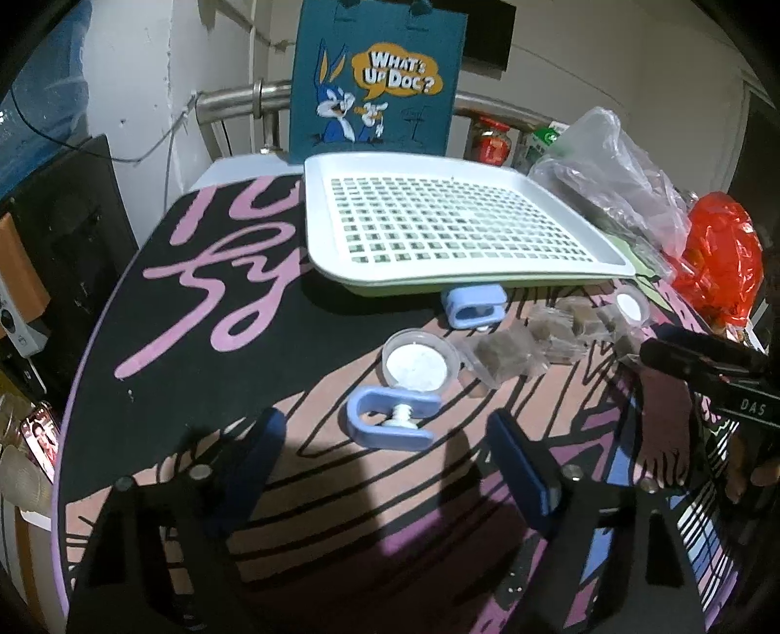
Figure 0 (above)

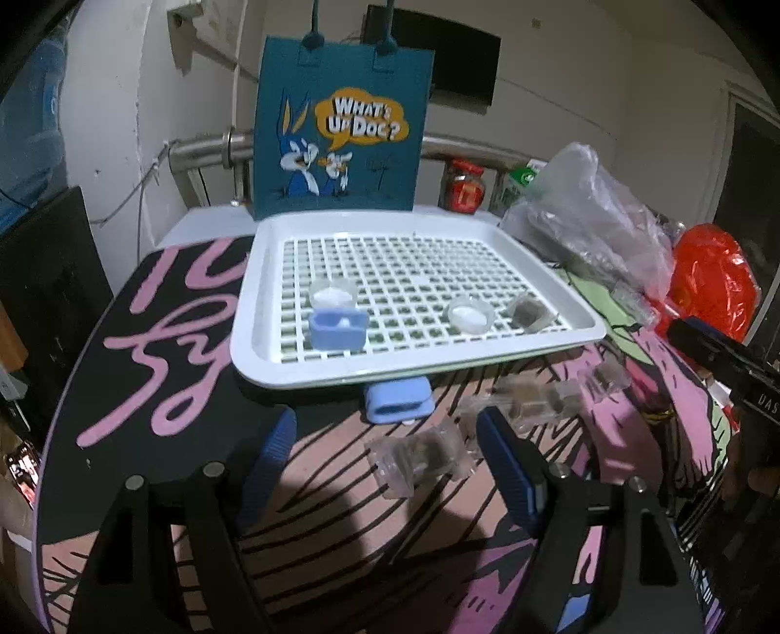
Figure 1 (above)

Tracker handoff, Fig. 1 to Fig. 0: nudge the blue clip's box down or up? up
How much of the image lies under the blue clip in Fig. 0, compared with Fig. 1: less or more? more
